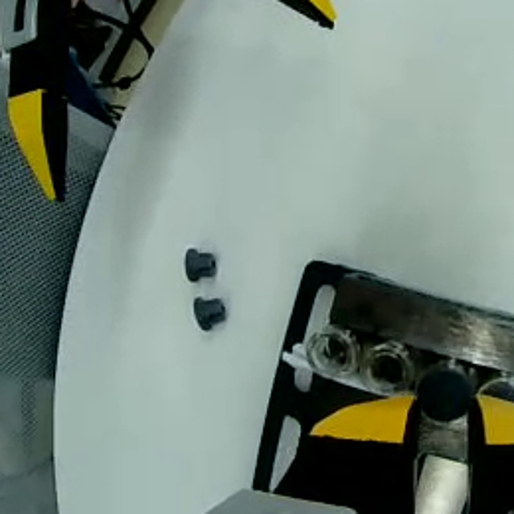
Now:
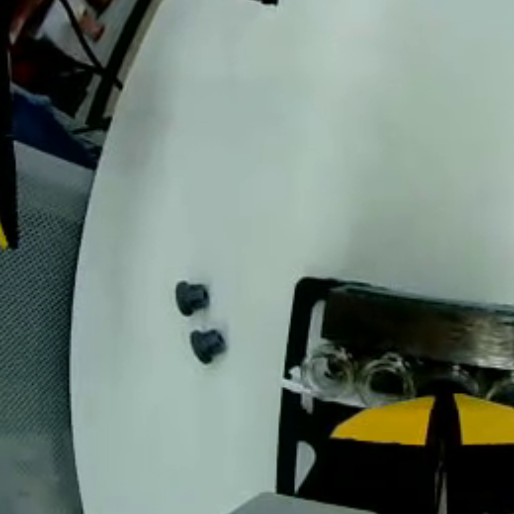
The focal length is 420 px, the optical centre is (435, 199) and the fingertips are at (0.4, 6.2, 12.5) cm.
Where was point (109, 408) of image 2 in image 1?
[100, 362]
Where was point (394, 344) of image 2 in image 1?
[396, 333]
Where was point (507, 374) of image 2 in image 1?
[497, 373]
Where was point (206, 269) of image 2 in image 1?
[217, 240]
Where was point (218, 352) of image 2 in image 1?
[219, 320]
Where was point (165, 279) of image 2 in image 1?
[175, 244]
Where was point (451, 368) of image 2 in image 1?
[448, 362]
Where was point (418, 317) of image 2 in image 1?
[421, 310]
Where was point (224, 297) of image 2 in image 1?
[232, 269]
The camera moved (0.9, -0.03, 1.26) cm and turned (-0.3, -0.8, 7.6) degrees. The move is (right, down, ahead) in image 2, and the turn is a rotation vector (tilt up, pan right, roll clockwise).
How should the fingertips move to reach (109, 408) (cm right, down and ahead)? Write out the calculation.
In image 1: (100, 362)
Lens distortion: too large to triangulate
Depth ≈ 18.5 cm
Right of the camera ≈ -21.1 cm
Down from the camera ≈ 13.5 cm
Offset = (right, down, depth) - fingertips = (-21.1, 13.5, 18.5) - (0.4, 6.2, 12.5) = (-21.5, 7.3, 6.0) cm
If I closed now, would that point be between the fingertips? no
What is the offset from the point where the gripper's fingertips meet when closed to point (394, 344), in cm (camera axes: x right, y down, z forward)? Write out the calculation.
In image 1: (396, 333)
Lens distortion: small
With the camera's turn undone = (396, 333) rotated by (0.3, 0.8, -7.6) degrees = (420, 334)
Disparity in x = 420 - 394 = 26 px
Pixels from centre = 420 - 435 = -15 px
Depth = (focal length * move right - pixels from centre * move ahead) / disparity = (420 * 0.9 - (-15) * 1.26) / 26 = (378 - (-18.9)) / 26 = 396.9 / 26 = 15.3 cm
Right of the camera ≈ -1.6 cm
Down from the camera ≈ 5.6 cm
Offset = (right, down, depth) - fingertips = (-1.6, 5.6, 15.3) - (0.4, 6.2, 12.5) = (-2.0, -0.6, 2.8) cm
If I closed now, would that point be between the fingertips? no
